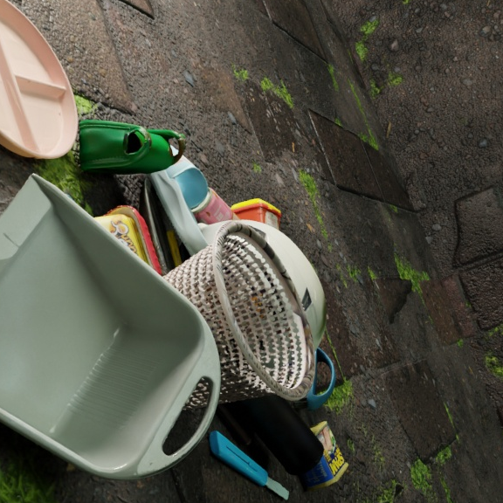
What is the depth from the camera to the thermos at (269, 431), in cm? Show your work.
Edge pixels: (243, 400), (300, 476)
Real size across the view ≈ 13.7 cm
Size in pixels = sqrt((300 - 243)^2 + (476 - 400)^2) = 95 px
Focal length ≈ 800 px
Distance = focal length * real size / size in pixels = 800 * 13.7 / 95 = 115.4 cm
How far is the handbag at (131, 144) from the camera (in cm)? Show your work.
Edge pixels: (78, 142), (183, 152)
Real size across the view ≈ 14.3 cm
Size in pixels = sqrt((183 - 78)^2 + (152 - 142)^2) = 105 px
Distance = focal length * real size / size in pixels = 800 * 14.3 / 105 = 109.0 cm
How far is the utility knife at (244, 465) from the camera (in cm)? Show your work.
Edge pixels: (209, 435), (287, 499)
Real size across the view ≈ 14.6 cm
Size in pixels = sqrt((287 - 209)^2 + (499 - 435)^2) = 101 px
Distance = focal length * real size / size in pixels = 800 * 14.6 / 101 = 115.6 cm
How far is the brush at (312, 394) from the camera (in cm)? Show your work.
Edge pixels: (323, 349), (309, 409)
Real size across the view ≈ 10.9 cm
Size in pixels = sqrt((323 - 309)^2 + (409 - 349)^2) = 62 px
Distance = focal length * real size / size in pixels = 800 * 10.9 / 62 = 140.6 cm
